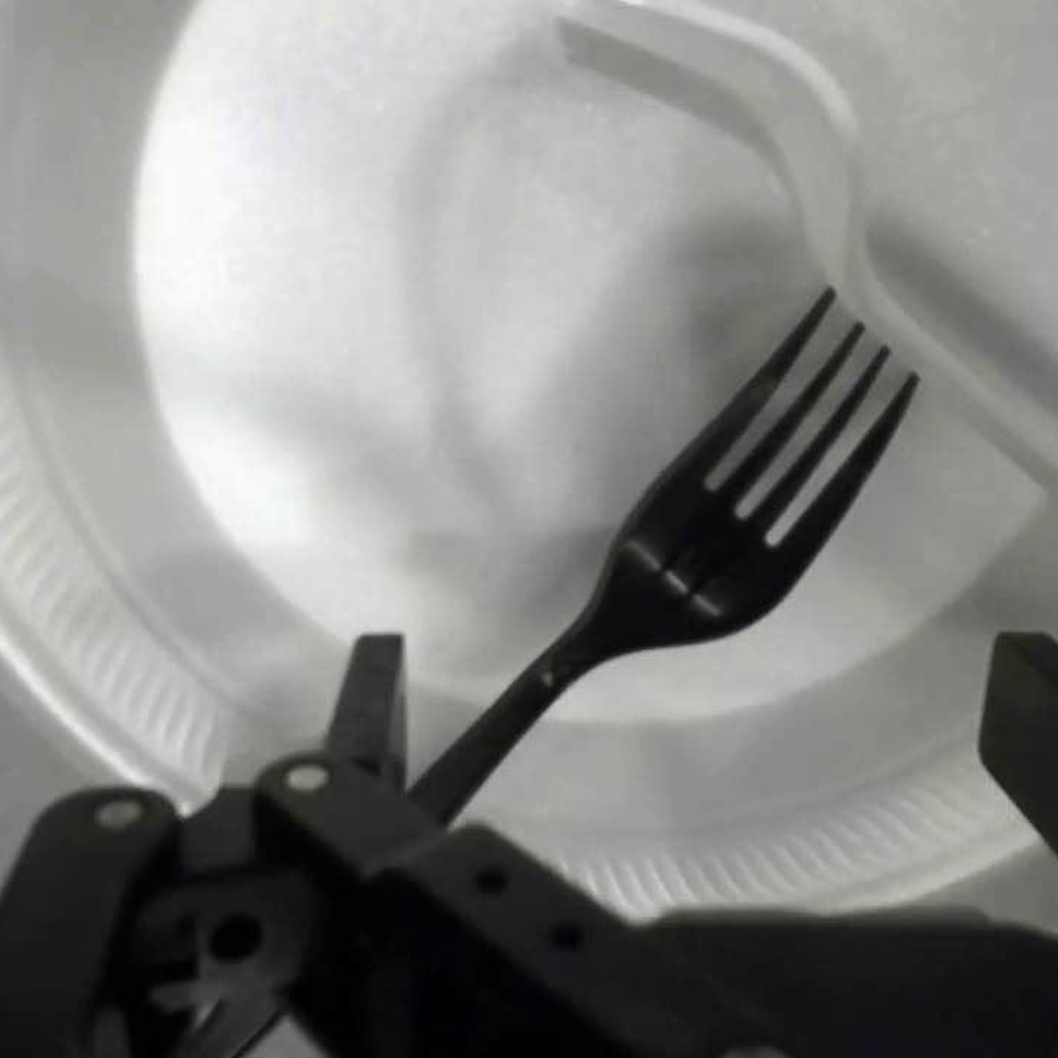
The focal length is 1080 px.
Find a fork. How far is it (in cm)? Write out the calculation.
Position in the image: (695, 578)
Opposite edges: (614, 538), (723, 637)
Size in the image = sqrt((723 - 614)^2 + (637 - 538)^2) = 147 px
Physical size: about 2.4 cm
Depth = focal length * physical size / size in the image = 1080 * 2.4 / 147 = 17.6 cm
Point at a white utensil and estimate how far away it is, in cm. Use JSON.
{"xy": [703, 60], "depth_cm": 15.7}
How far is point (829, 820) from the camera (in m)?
0.196
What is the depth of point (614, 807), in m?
0.204
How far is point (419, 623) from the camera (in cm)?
19.5
